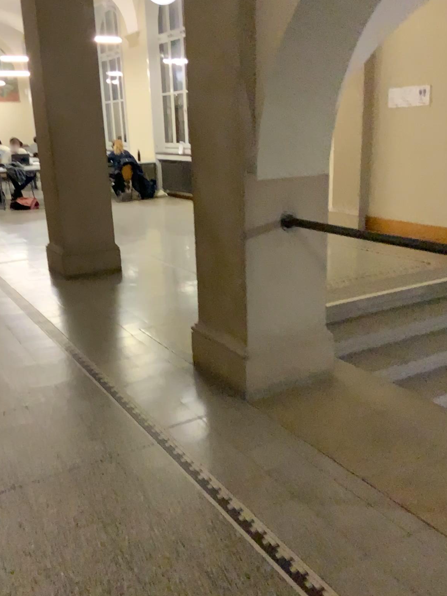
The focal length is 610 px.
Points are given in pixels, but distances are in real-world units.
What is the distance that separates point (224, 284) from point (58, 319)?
1889 millimetres

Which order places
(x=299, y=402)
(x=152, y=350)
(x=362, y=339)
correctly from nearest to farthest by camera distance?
(x=299, y=402) → (x=152, y=350) → (x=362, y=339)

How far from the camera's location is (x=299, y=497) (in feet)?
7.78

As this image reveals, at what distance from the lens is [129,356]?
390 cm

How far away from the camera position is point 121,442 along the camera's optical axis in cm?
284

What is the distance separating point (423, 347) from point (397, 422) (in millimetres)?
1994

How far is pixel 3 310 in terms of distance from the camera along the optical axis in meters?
4.86

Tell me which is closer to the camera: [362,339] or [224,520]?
[224,520]

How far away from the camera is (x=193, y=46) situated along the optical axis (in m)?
3.22

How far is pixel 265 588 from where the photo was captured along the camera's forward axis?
190cm

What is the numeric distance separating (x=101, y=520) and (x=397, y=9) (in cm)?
261

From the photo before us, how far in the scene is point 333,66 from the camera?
2.88 metres

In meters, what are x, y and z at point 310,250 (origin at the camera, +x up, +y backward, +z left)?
(0.26, -3.30, -0.47)

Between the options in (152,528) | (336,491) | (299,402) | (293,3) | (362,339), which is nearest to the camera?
(152,528)

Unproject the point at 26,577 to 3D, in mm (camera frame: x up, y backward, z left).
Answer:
(-924, -1997, 650)

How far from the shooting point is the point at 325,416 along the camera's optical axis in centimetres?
304

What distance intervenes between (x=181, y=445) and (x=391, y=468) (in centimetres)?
93

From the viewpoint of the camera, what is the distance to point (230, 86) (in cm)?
290

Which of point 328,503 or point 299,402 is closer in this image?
point 328,503

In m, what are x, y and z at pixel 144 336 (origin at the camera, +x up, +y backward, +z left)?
(-0.27, -4.27, 0.55)

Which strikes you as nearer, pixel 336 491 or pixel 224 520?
pixel 224 520

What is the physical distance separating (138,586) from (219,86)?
225 cm

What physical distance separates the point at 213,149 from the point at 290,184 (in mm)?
436
